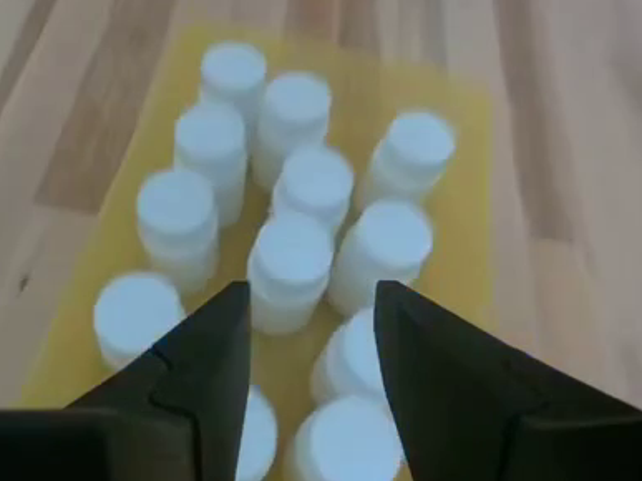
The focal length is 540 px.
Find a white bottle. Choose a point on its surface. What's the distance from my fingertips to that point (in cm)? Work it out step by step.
Where the fingertips would meet: at (315, 301), depth ≈ 10.9 cm
White bottle: at (178, 203), depth ≈ 25.2 cm
Forward = object depth − fingertip depth = 25.2 − 10.9 = 14.3 cm
Right of the fingertips ≈ -5.0 cm
Down from the fingertips ≈ -2.1 cm
Distance = √(forward² + right² + down²) = √(14.3² + (-5.0)² + (-2.1)²) = 15.3 cm
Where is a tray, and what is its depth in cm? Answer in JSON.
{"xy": [377, 88], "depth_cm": 39.7}
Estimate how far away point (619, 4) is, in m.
0.476
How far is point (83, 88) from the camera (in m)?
0.374
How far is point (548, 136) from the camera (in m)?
0.388
